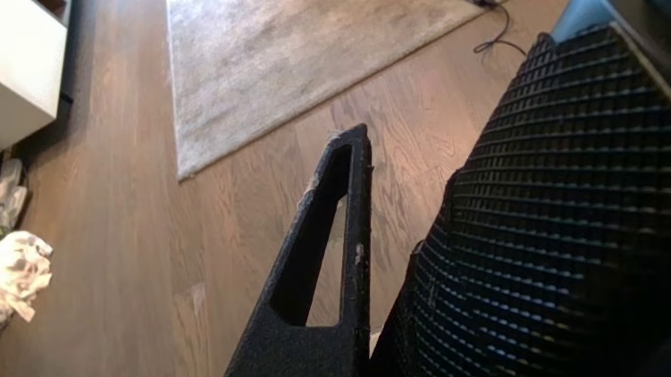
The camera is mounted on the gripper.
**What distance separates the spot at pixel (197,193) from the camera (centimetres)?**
In camera coordinates, the spot at pixel (197,193) has a depth of 200 cm.

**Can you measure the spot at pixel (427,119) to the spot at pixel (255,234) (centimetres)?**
The vector from the spot at pixel (427,119) to the spot at pixel (255,234) has a length of 63 cm.

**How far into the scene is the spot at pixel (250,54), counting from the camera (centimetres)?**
The z-distance from the camera to the spot at pixel (250,54) is 222 cm.

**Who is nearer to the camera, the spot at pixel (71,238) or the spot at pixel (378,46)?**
Comparing how far the spot at pixel (71,238) and the spot at pixel (378,46) are from the camera, the nearer is the spot at pixel (378,46).

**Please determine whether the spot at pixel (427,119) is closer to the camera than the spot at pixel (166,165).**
Yes

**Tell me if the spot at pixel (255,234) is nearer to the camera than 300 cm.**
Yes

